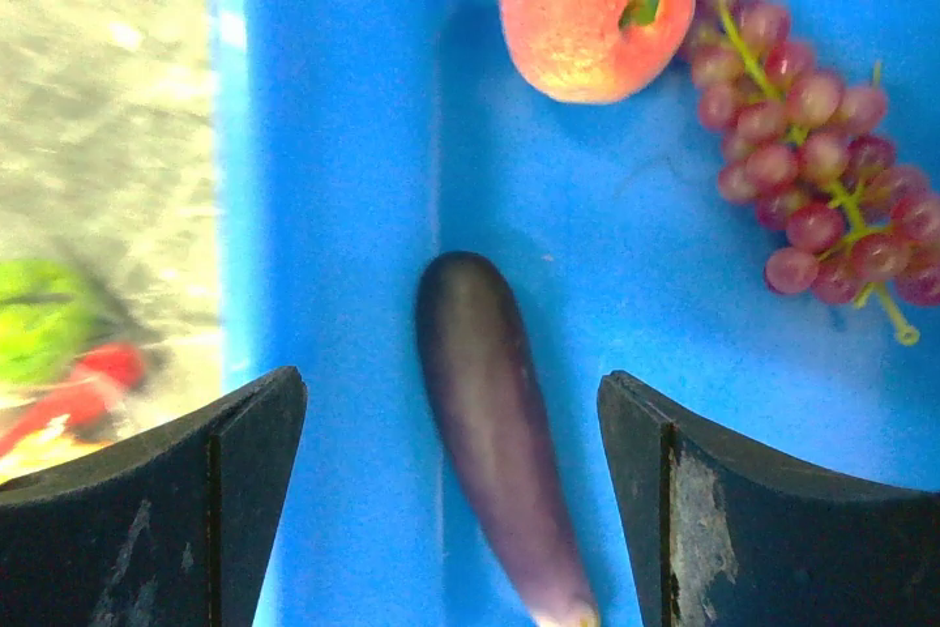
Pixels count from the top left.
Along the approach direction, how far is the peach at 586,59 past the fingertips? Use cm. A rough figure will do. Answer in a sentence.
The approach-axis offset between the TCP and the peach at 586,59 is 13 centimeters.
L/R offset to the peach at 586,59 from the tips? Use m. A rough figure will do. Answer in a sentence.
Relative to the jaws, the side-to-side position of the peach at 586,59 is 0.05 meters right.
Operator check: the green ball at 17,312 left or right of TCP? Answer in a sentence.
Compared with the jaws, the green ball at 17,312 is off to the left.
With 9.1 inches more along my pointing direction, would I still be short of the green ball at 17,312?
no
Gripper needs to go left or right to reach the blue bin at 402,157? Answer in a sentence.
In the photo, the blue bin at 402,157 is found to the left of the gripper.
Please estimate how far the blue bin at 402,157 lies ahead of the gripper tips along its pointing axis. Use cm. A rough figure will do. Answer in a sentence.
In the gripper's forward direction, the gap from the tips to the blue bin at 402,157 measures 12 centimeters.
